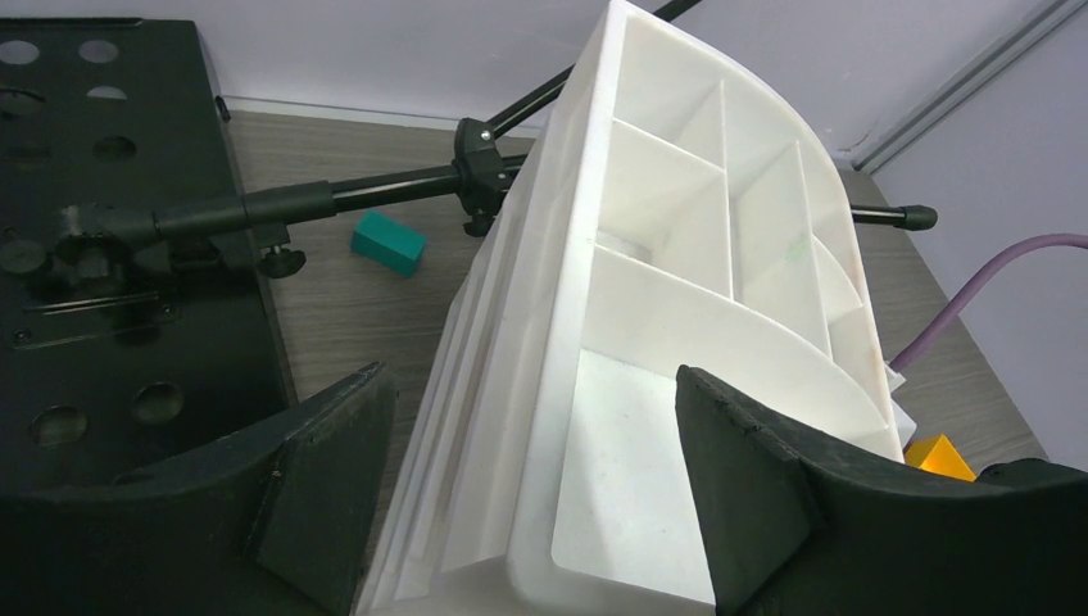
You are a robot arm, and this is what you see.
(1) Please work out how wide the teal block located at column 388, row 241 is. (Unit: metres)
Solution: 0.034 m
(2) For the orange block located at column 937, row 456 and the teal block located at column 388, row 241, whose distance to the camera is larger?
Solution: the orange block
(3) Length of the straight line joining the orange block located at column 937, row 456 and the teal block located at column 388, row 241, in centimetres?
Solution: 55.7 cm
